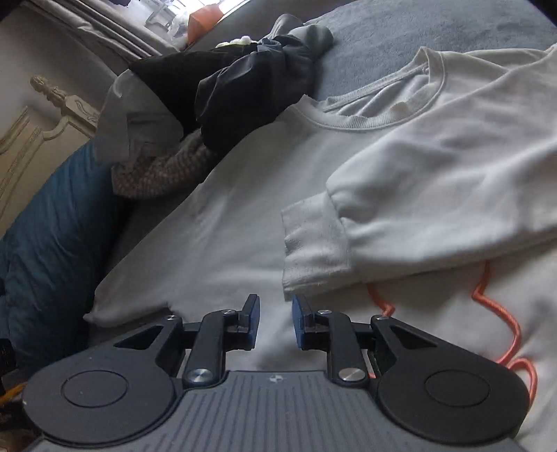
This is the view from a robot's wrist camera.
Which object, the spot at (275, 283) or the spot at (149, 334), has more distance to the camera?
the spot at (275, 283)

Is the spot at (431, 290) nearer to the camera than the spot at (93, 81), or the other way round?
the spot at (431, 290)

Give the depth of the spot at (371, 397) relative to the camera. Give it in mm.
50 mm

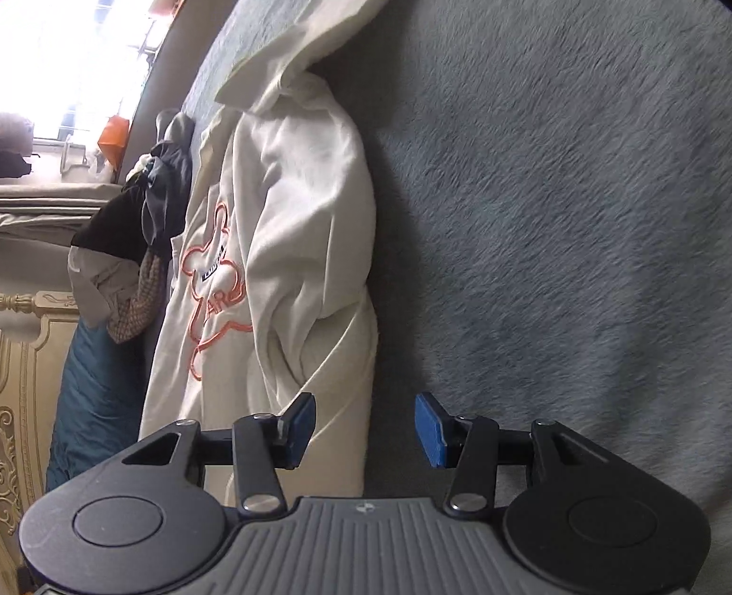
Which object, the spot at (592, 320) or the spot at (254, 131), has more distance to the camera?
the spot at (254, 131)

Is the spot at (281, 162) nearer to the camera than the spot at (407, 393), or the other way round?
the spot at (407, 393)

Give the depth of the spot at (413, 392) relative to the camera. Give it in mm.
176 mm

